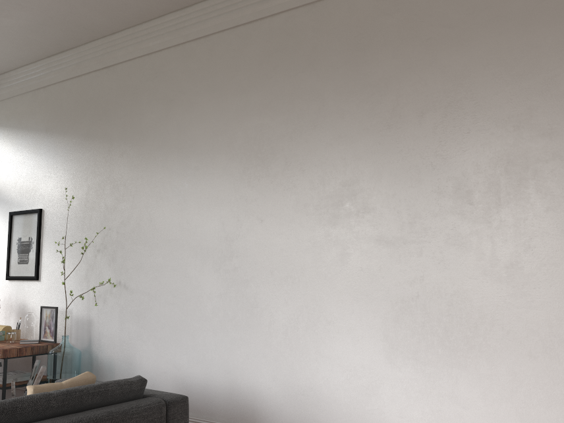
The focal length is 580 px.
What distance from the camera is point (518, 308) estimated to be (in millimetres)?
3654

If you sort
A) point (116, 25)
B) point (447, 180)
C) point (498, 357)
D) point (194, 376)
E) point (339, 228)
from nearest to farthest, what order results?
point (498, 357), point (447, 180), point (339, 228), point (194, 376), point (116, 25)

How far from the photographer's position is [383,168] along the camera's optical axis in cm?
426

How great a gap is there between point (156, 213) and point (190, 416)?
1880mm

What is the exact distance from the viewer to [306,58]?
4.74 meters

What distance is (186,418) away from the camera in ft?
12.7

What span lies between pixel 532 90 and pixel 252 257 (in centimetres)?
244

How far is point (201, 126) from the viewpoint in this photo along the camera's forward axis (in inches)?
210

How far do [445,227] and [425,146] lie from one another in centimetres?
59

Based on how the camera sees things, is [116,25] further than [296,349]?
Yes

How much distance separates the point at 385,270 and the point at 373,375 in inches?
29.3

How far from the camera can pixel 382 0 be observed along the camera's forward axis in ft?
14.4

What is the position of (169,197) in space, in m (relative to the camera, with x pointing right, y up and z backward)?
(-1.07, 0.13, -5.49)

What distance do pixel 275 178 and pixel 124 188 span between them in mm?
1867

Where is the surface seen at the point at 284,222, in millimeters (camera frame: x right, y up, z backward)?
(23, -88, -4710)

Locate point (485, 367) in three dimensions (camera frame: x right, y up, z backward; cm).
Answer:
(129, -99, -373)

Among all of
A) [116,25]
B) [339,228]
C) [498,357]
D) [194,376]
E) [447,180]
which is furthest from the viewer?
[116,25]

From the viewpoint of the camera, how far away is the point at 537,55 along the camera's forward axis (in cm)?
373

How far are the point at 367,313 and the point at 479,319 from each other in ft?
2.59

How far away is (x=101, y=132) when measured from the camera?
6162 millimetres

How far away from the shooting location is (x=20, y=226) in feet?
22.5

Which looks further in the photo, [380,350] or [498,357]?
[380,350]

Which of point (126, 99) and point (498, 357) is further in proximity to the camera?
point (126, 99)
